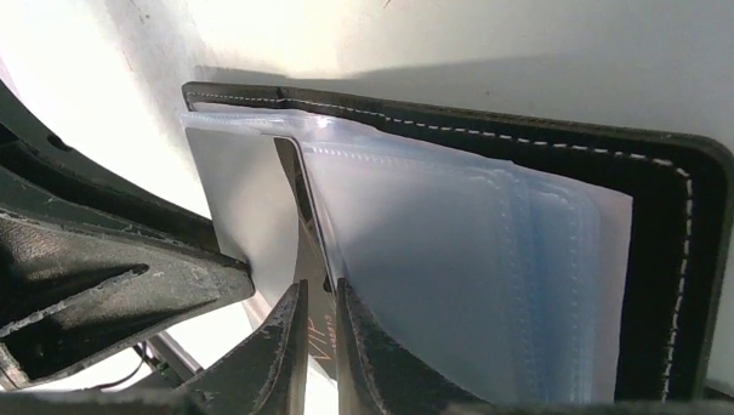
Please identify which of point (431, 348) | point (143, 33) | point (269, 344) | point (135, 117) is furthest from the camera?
point (135, 117)

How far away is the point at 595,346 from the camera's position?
0.292 ft

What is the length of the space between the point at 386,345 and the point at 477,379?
29 mm

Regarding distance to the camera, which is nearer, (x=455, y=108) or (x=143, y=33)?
(x=455, y=108)

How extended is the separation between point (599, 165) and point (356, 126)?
55mm

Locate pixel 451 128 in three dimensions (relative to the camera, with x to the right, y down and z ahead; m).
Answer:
(0.015, -0.014, 0.097)

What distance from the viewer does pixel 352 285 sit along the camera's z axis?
13.6cm

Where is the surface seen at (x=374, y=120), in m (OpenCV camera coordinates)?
(0.001, -0.018, 0.112)

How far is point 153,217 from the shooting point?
0.18m

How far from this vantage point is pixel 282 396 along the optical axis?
7.3 cm

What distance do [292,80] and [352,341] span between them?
0.07m

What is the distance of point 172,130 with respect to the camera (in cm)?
22.2

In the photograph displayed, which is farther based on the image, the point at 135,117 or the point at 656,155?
the point at 135,117

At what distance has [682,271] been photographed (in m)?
0.07

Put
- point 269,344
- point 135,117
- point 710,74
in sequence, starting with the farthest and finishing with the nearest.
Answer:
point 135,117 > point 269,344 > point 710,74

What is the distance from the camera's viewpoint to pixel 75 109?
0.37 metres

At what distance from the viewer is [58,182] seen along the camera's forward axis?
0.17m

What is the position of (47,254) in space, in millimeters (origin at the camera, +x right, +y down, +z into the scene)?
(-100, 15, 156)

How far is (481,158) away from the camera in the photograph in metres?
0.09

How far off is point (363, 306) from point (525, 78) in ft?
0.21

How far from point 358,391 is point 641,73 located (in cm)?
5.7

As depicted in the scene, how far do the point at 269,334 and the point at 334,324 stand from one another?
5.0 cm

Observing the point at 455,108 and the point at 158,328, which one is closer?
the point at 455,108
